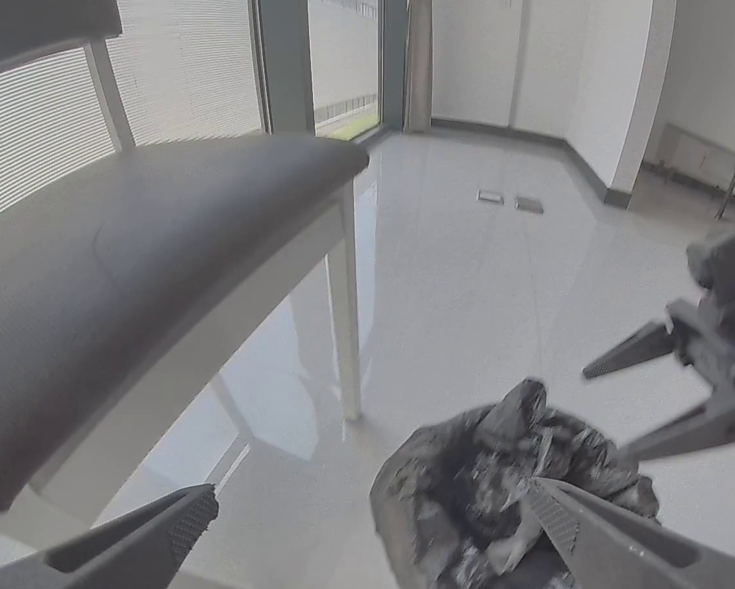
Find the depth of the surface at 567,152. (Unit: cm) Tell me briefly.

218.7 centimetres, roughly.

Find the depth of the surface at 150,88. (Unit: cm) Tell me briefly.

67.1 centimetres, roughly.

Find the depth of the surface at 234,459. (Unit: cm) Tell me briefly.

48.5 centimetres, roughly.

